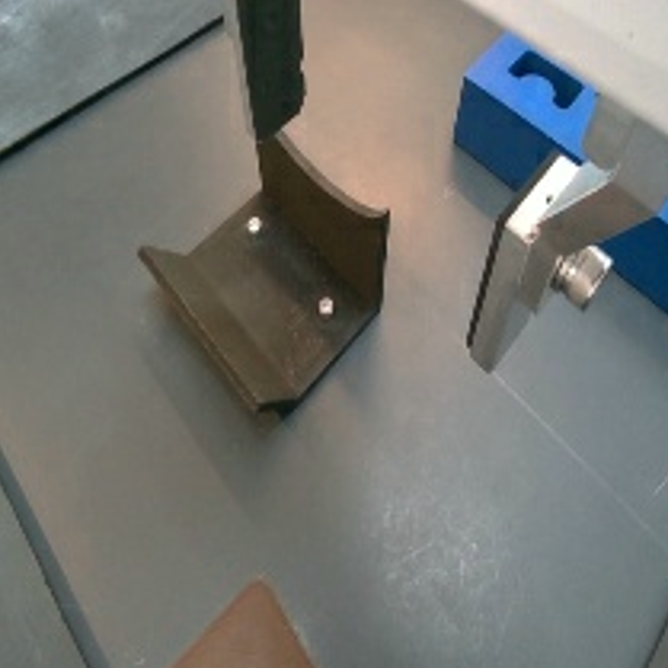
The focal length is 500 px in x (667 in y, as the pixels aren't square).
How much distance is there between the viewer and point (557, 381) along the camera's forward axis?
31.9 centimetres

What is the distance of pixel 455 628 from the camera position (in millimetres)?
262

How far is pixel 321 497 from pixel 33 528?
0.163m

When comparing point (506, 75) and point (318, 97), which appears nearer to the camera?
point (506, 75)

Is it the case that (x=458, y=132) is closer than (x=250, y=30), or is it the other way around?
(x=250, y=30)

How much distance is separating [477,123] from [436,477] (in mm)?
213

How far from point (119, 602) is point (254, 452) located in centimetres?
9.1

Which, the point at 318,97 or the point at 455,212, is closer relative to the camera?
the point at 455,212

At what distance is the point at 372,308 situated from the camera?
0.335 m

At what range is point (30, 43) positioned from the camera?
409 mm

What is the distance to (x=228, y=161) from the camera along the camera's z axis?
1.328 ft

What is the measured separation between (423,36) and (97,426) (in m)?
0.383

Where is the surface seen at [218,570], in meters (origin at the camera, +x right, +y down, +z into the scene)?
(-0.062, 0.097, 0.277)

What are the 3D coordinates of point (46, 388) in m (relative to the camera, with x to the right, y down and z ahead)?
(-0.184, 0.026, 0.324)

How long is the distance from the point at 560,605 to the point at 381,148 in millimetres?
278

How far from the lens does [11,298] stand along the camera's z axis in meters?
0.353

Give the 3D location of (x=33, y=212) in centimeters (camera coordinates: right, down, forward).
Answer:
(-23.2, -7.1, 38.6)

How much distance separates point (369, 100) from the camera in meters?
0.434

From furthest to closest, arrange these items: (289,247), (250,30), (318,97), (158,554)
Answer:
(318,97), (289,247), (158,554), (250,30)

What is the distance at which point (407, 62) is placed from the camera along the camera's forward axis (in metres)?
0.455

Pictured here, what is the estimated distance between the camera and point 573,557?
0.901 feet

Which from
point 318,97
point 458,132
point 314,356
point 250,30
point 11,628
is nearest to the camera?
point 250,30

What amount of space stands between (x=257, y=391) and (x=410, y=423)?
0.314ft
